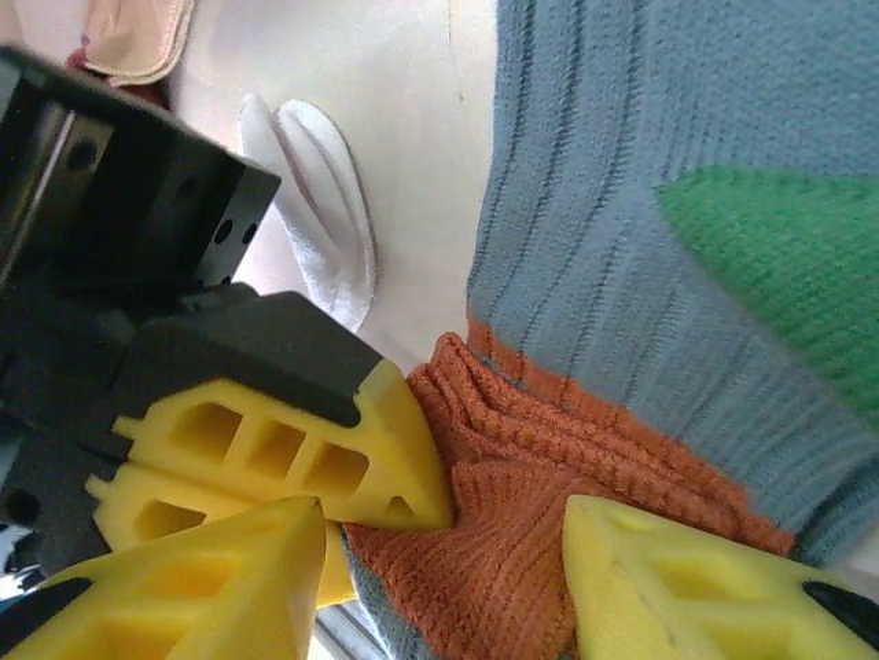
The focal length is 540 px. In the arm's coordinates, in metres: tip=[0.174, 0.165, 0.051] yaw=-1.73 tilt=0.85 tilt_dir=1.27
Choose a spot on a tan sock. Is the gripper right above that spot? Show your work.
Tan sock: at (139, 33)
Spot straight below the gripper: (502, 488)
Gap right in the image ~ -0.249 m
Gap up in the image ~ 0.106 m
Image right, in the arm's axes = (cos(yaw), sin(yaw)) = (cos(-1.73), sin(-1.73)) = (-0.159, -0.987)
Image up, in the arm's axes = (-sin(yaw), cos(yaw)) = (0.987, -0.159)
Move = gap right * image right + gap up * image up = -0.249 * (-0.159, -0.987) + 0.106 * (0.987, -0.159) = (0.144, 0.229) m
Target = tip + move = (0.174, 0.165) + (0.144, 0.229) = (0.318, 0.394) m
Length of the move = sqrt(0.144**2 + 0.229**2) = 0.271 m
Lined up (within 0.02 m)? 0.271 >= 0.02, so no
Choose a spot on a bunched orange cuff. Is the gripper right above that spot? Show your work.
Bunched orange cuff: at (536, 510)
Spot straight below the gripper: (502, 488)
Gap right in the image ~ 0.008 m
Gap up in the image ~ -0.001 m
Image right, in the arm's axes = (cos(yaw), sin(yaw)) = (cos(-1.73), sin(-1.73)) = (-0.159, -0.987)
Image up, in the arm's axes = (-sin(yaw), cos(yaw)) = (0.987, -0.159)
Move = gap right * image right + gap up * image up = 0.008 * (-0.159, -0.987) + (-0.001) * (0.987, -0.159) = (-0.002, -0.008) m
Target = tip + move = (0.174, 0.165) + (-0.002, -0.008) = (0.172, 0.157) m
Length of the move = sqrt((-0.002)**2 + (-0.008)**2) = 0.008 m
Lined up (within 0.02 m)? 0.008 < 0.02, so yes
